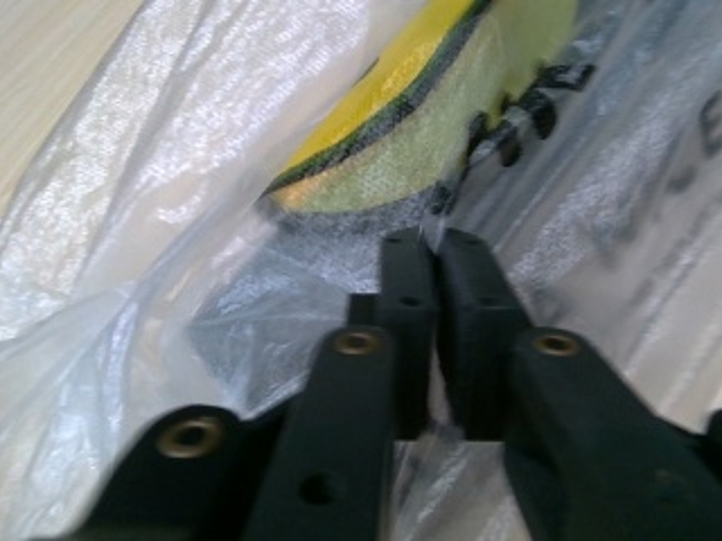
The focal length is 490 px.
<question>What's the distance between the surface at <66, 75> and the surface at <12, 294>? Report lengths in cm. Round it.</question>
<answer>13cm</answer>
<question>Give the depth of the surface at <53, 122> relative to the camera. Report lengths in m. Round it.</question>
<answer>0.27m</answer>
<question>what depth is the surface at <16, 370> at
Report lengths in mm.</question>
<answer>217mm</answer>
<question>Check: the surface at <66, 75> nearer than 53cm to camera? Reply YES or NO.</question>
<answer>YES</answer>
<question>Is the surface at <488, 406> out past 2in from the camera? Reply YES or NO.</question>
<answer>YES</answer>
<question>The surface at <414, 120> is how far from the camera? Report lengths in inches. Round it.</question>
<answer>5in</answer>
